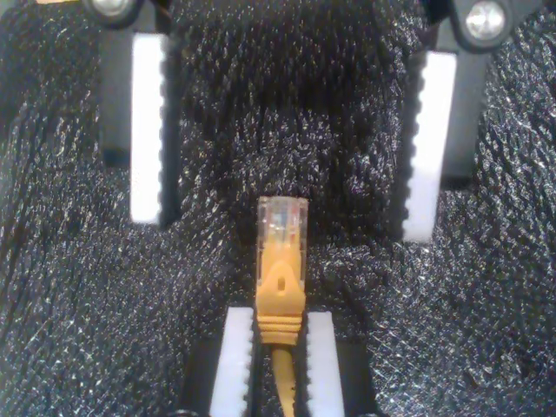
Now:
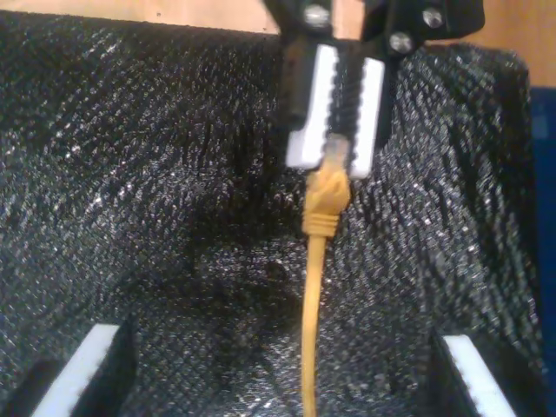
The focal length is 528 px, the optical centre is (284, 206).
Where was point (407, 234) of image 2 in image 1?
[517, 184]
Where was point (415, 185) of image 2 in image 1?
[520, 123]
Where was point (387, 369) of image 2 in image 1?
[512, 348]
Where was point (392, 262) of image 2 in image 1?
[502, 220]
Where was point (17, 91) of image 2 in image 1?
[59, 88]
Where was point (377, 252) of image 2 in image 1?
[482, 210]
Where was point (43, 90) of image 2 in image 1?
[85, 83]
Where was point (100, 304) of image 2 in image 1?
[173, 304]
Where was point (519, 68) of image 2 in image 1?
out of view
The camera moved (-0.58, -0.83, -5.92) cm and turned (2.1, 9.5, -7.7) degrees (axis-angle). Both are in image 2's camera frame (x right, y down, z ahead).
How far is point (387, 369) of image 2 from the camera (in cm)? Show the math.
Same point in image 1: (512, 348)
Lens distortion: small
With the camera's turn undone = (512, 348) rotated by (-2.1, -9.5, 7.7) degrees = (395, 383)
Shift in y = 383 - 369 = 14 px
Pixels from centre = 383 - 206 = 177 px
Depth = (focal length * move down - pixels from centre * move ahead) / shift = (528 * (-0.83) - 177 * (-5.92)) / 14 = (-438.24 - (-1047.84)) / 14 = 609.6 / 14 = 43.5 cm
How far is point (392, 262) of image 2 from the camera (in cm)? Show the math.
Same point in image 1: (502, 220)
Lens distortion: small
With the camera's turn undone = (502, 220) rotated by (-2.1, -9.5, 7.7) degrees = (401, 260)
Shift in x = 401 - 392 = 9 px, too small to triangulate
Depth ~ 45.3 cm
